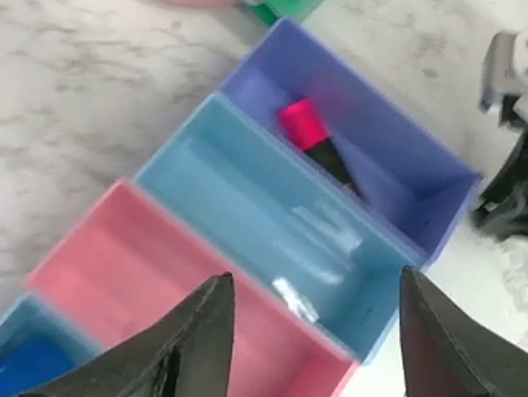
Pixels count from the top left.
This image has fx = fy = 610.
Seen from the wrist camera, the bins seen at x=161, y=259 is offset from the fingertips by 10.0 cm to the left.
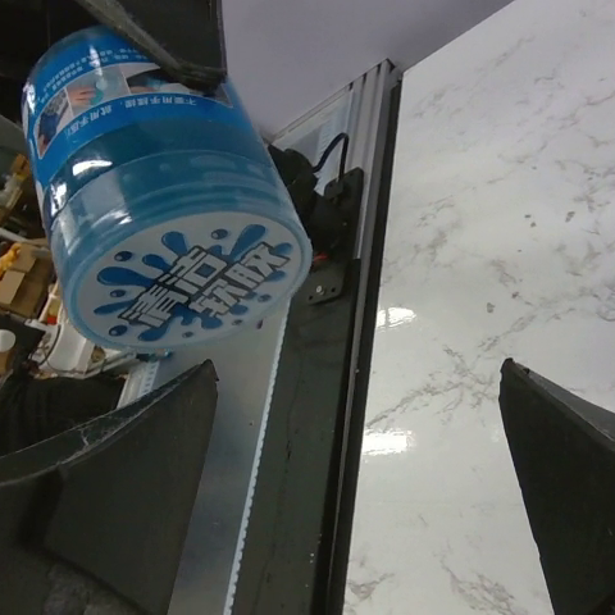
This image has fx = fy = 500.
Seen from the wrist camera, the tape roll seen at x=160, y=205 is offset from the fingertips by 4.1 cm to the left.
